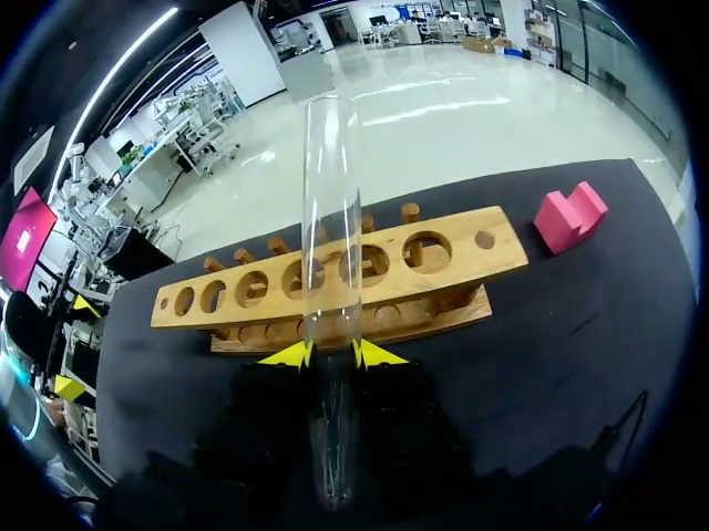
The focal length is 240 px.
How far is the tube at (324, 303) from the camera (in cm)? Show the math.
Actual span ≈ 2.3 cm
Endpoints: (304, 303), (360, 303)
Span in the image = 360 - 304 = 56 px
Distance = focal length * actual span / span in the image = 240 * 2.3 / 56 = 9.9 cm
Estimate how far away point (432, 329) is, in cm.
14.5
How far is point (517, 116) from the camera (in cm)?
149.8
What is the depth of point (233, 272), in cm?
12.5
